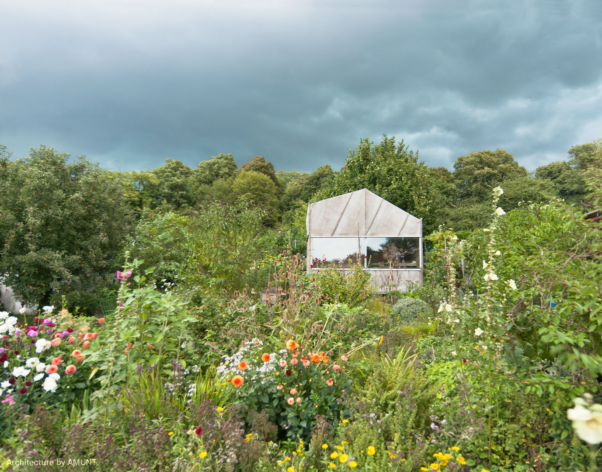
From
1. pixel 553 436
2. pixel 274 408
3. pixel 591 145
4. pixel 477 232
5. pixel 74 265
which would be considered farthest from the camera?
pixel 591 145

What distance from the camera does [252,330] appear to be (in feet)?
11.7

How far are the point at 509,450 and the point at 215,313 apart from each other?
391 cm

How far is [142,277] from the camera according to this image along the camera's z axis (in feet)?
10.5

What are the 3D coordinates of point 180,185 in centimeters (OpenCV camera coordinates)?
(-1228, -518, 3322)

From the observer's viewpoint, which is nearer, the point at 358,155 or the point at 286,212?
the point at 358,155

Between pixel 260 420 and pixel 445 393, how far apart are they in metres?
1.71

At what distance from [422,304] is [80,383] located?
617cm

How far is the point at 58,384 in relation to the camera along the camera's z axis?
2766mm

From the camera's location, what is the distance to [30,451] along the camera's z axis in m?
1.82

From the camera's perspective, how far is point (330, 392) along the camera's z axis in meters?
2.71

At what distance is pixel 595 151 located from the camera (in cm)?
2588

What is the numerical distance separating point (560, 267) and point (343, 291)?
4.71 meters

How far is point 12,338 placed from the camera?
3.04 meters

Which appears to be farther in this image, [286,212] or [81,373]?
[286,212]

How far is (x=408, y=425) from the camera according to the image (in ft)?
7.30

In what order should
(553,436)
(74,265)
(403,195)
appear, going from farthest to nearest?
1. (403,195)
2. (74,265)
3. (553,436)

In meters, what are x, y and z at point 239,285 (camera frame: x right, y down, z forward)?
(-1.23, 0.99, 6.54)

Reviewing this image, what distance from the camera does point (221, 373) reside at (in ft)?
10.1

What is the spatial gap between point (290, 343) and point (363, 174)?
16062 millimetres

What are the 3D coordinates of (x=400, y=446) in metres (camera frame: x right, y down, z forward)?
(0.65, 1.38, 2.14)

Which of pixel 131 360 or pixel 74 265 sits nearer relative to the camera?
pixel 131 360

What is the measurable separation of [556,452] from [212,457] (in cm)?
210
